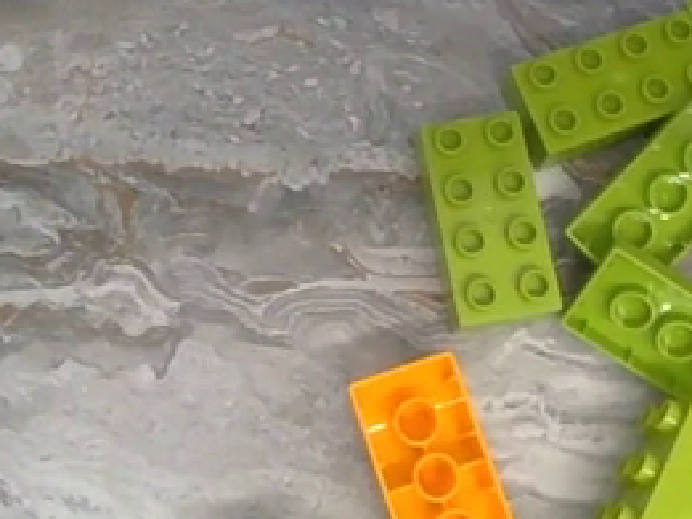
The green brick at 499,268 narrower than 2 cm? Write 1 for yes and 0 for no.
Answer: 0
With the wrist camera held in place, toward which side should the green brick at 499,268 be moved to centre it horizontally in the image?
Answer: Left.
